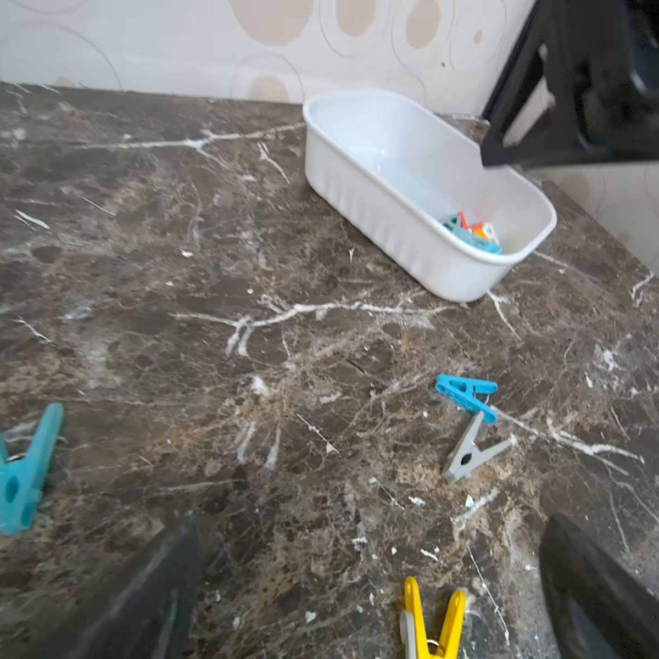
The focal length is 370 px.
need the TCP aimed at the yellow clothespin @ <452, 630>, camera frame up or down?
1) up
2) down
2
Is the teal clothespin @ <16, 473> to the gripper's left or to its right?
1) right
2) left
2
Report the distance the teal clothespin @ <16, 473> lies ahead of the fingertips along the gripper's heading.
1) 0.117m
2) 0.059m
2
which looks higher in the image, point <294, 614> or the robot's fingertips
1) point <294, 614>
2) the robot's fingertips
2
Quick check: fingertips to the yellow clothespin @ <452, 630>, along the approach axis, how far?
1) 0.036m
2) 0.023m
1
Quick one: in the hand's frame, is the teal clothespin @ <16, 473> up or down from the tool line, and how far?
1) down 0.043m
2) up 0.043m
1
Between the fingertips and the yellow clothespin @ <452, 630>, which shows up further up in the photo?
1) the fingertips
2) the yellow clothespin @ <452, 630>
1
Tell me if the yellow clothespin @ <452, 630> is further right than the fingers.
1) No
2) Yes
2
